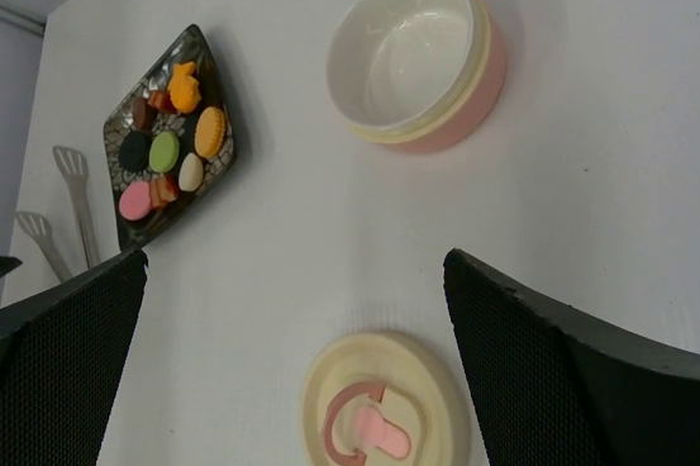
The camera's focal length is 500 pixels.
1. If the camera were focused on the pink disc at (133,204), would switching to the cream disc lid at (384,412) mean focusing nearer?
yes
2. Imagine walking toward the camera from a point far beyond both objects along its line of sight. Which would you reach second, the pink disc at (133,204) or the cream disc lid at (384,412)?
the cream disc lid
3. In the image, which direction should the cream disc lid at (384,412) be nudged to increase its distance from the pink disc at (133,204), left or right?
right
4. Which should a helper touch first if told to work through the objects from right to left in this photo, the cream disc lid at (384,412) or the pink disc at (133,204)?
the cream disc lid
